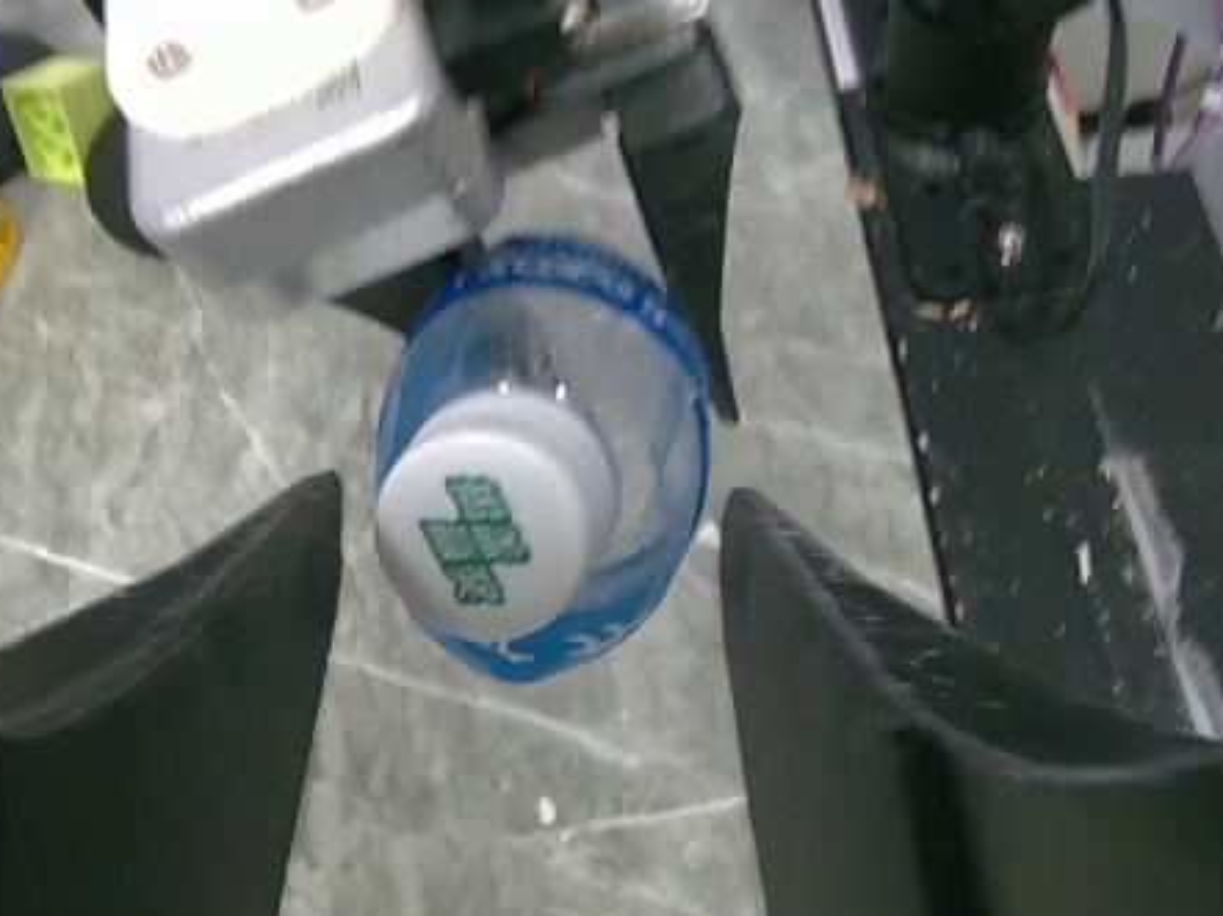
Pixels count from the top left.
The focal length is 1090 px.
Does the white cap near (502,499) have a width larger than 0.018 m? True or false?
True.

